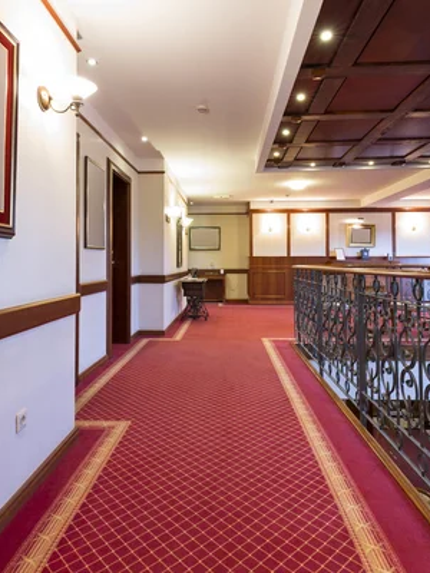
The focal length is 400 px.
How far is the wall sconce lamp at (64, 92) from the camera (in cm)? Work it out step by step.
Edge pixels: (36, 91), (97, 89)
Actual size ≈ 34.0 cm
Size in the image = √((97 - 36)² + (91 - 89)²) = 61 px
Depth = focal length · actual size / size in the image = 400 · 34.0 / 61 = 223.0 cm
